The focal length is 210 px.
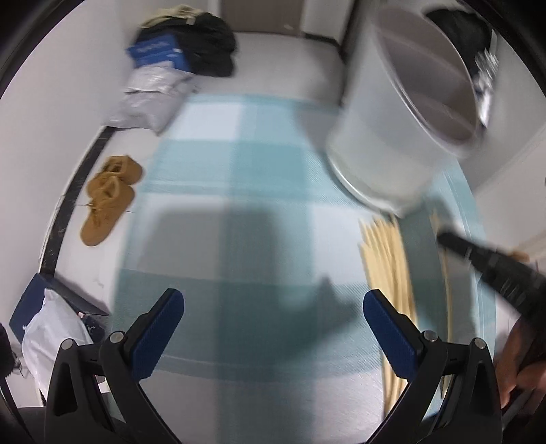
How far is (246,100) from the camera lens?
227 millimetres

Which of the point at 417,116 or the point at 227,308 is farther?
the point at 227,308

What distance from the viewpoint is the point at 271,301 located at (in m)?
0.142

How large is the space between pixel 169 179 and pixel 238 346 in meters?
0.150

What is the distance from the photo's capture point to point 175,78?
71.5 centimetres

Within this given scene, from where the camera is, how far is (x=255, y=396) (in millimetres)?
113

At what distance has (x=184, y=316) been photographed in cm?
13.0

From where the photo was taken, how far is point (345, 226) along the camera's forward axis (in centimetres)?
17.1

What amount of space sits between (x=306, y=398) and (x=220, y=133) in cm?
25.1

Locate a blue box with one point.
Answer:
[157,55]

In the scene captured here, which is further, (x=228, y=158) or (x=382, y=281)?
(x=228, y=158)

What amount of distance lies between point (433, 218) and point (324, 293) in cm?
15.9

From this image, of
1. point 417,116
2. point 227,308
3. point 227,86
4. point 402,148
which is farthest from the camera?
point 227,86

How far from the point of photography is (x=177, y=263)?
144mm

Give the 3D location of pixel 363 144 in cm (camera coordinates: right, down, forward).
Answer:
(6.4, -6.2, 13.1)

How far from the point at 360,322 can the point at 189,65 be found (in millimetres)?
1286

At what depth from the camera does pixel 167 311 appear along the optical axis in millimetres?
87

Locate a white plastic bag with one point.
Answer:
(55,338)

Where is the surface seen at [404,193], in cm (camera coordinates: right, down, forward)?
(10.7, -3.2, 14.5)
